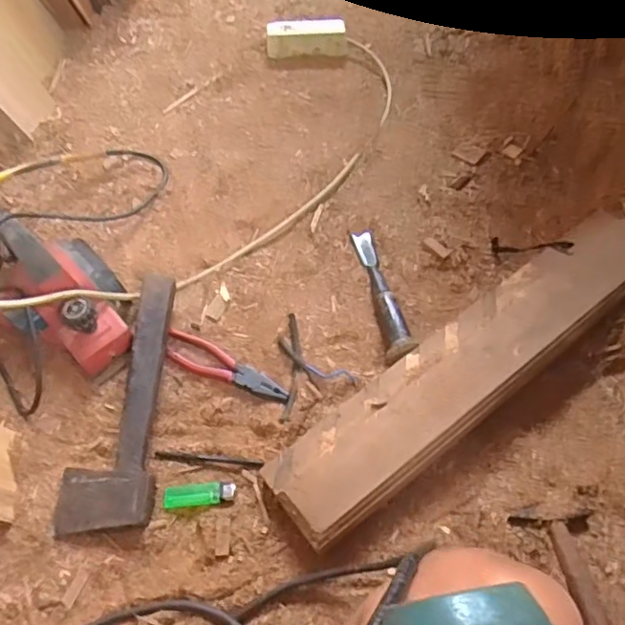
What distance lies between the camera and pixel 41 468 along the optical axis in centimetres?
72.1

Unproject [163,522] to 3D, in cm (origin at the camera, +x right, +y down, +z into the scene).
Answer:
(-17.3, 24.4, 68.2)

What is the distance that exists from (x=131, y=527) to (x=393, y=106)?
33.12 inches

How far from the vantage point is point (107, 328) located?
0.785 m

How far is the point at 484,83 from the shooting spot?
1133mm

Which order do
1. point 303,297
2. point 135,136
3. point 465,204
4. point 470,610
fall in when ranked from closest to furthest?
point 470,610 < point 303,297 < point 465,204 < point 135,136

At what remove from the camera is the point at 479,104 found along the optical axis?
1.086 metres

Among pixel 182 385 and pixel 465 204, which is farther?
pixel 465 204

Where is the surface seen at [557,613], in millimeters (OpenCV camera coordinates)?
(153, 188, 367)

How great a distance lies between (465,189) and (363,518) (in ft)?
1.824

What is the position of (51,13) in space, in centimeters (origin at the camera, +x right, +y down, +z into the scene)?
(-55.5, -63.4, 124.5)

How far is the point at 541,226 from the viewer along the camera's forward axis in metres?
0.902

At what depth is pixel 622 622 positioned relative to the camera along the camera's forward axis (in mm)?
611

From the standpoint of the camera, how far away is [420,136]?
102.9 cm

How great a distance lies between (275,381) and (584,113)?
0.714 m

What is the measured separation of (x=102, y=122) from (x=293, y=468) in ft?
2.482

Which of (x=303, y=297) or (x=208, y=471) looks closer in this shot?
(x=208, y=471)

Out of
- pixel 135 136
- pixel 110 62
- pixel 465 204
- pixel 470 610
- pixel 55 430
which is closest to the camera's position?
pixel 470 610

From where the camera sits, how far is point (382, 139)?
3.379 ft

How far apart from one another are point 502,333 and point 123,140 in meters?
0.737

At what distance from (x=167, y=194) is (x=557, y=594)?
80.7 centimetres

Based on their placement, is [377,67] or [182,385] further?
[377,67]

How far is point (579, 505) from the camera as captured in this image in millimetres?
671
